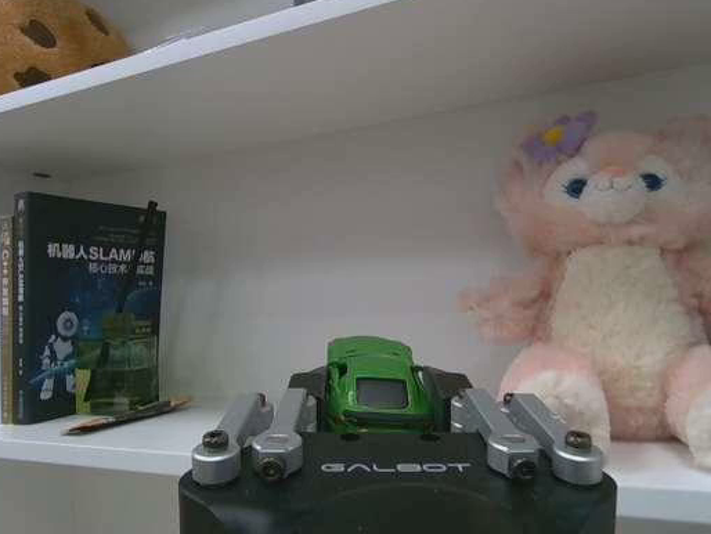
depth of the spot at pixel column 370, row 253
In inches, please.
About 25 in from the camera.
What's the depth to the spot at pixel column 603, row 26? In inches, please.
About 17 in from the camera.
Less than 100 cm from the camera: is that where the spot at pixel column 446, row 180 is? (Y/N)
Y
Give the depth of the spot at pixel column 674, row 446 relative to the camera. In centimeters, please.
37 cm or so.
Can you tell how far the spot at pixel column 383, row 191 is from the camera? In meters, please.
Close to 0.63 m.
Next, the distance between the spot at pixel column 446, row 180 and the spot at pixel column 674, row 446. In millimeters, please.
I get 337 mm.
